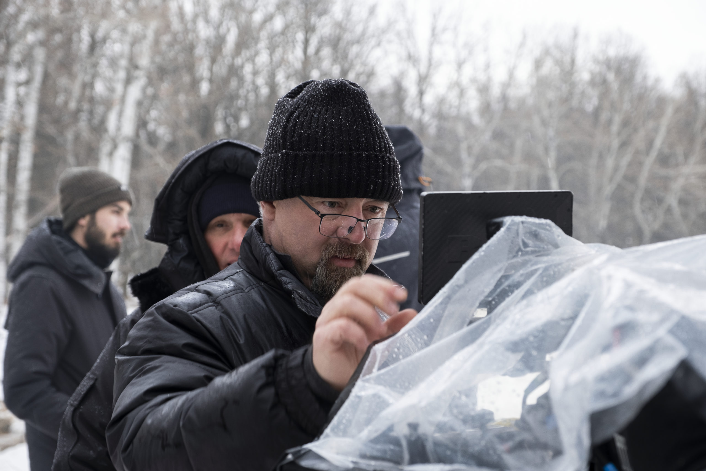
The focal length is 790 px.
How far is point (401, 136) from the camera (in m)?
2.223
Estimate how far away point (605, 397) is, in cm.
74.3
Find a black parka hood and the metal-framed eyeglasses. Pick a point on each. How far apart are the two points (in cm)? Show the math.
Black parka hood: pixel (181, 202), depth ≈ 155.6 cm
Metal-framed eyeglasses: pixel (351, 221), depth ≈ 117.2 cm
Offset in the image plane ≈ 33.7 cm
Depth offset = 155.6 - 117.2 = 38.4 cm
Distance = sqrt(offset in the image plane^2 + depth offset^2) = sqrt(33.7^2 + 38.4^2) = 51.1 cm
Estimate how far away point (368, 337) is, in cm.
84.0
